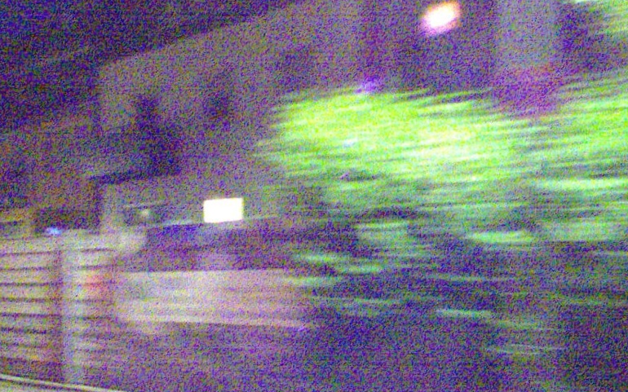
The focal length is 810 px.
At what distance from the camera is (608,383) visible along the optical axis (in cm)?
545

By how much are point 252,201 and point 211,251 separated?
427 inches

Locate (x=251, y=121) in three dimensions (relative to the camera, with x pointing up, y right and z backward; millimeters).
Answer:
(1676, -1470, -19269)

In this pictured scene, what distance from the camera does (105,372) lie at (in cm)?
943

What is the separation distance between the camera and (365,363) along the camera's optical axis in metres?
6.63

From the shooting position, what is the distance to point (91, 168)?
854 inches

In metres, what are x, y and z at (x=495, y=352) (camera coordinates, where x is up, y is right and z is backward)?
(-1.15, 1.36, -6.05)

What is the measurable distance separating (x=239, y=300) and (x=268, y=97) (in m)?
11.5

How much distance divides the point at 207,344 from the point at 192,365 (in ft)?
1.08

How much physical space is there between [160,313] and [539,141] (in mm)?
4689

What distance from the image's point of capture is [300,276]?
7.38 meters

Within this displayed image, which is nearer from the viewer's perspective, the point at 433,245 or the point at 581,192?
the point at 581,192

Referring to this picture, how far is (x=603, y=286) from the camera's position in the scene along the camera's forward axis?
218 inches

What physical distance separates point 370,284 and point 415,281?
0.46 meters

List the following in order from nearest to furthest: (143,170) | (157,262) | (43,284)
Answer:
1. (157,262)
2. (43,284)
3. (143,170)

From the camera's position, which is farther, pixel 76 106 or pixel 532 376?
pixel 76 106

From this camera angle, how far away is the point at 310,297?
6.97 m

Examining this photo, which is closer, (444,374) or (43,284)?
(444,374)

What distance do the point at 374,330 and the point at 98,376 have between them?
4215 millimetres

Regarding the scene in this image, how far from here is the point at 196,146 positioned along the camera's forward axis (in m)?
20.5

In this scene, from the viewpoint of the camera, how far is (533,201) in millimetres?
5706

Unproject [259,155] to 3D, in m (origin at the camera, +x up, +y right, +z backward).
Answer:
(0.90, -1.25, -19.03)

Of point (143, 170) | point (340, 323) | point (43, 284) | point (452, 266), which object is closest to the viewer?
point (452, 266)
